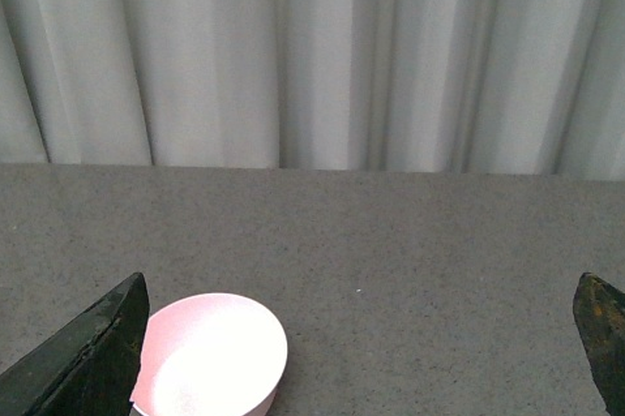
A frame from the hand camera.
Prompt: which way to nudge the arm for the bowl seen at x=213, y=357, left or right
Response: Looks like left.

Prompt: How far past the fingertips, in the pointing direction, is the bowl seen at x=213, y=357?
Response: 8.8 inches in the pointing direction.

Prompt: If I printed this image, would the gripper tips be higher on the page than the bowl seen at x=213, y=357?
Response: Yes.

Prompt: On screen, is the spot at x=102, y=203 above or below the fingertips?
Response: In the image, the spot at x=102, y=203 is above the fingertips.

